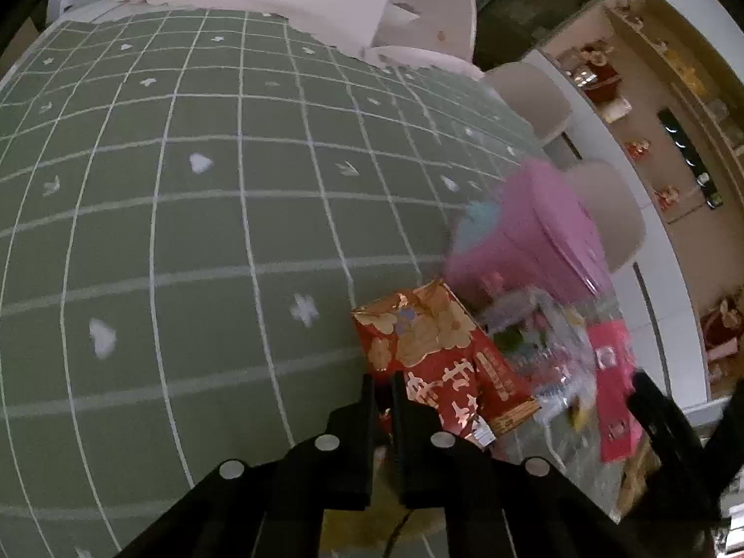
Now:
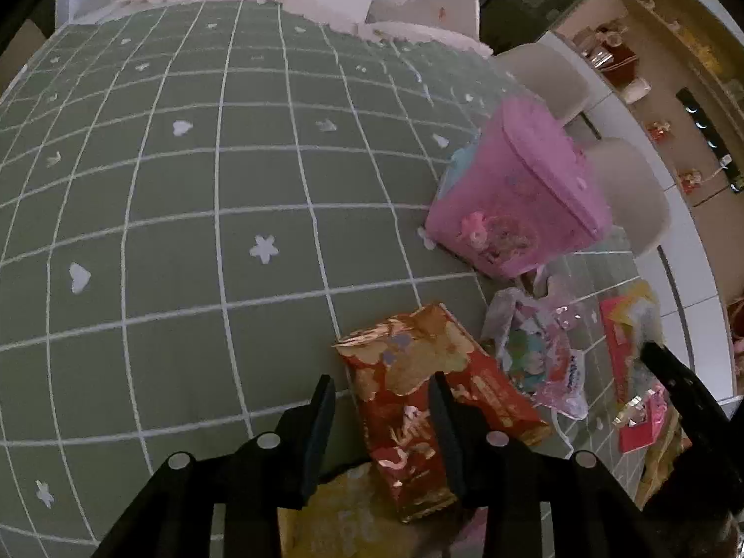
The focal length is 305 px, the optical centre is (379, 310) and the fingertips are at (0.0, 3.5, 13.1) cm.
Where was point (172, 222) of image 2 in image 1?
[203, 281]
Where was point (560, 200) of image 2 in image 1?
[576, 272]
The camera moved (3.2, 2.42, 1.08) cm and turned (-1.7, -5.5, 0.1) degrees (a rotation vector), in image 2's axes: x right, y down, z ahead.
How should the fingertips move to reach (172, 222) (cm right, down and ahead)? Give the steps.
Same point in image 1: (203, 281)
Lens distortion: too large to triangulate
Depth ≈ 11.8 cm
Right of the camera ≈ -10.1 cm
Down from the camera ≈ -4.3 cm
From the fingertips = (right, down, depth) - fingertips = (-10.1, -4.3, 11.8) - (0.0, 3.5, 13.1) = (-10.1, -7.8, -1.3) cm
Would the fingertips close on that exact spot? no
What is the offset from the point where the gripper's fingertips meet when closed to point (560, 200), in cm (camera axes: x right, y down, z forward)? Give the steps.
Same point in image 1: (576, 272)
Lens distortion: too large to triangulate
Depth ≈ 11.1 cm
Right of the camera ≈ 8.0 cm
Down from the camera ≈ -4.9 cm
From the fingertips = (right, down, depth) - fingertips = (8.0, -4.9, 11.1) - (0.0, 3.5, 13.1) = (8.0, -8.4, -2.0) cm
Would the fingertips close on that exact spot? no
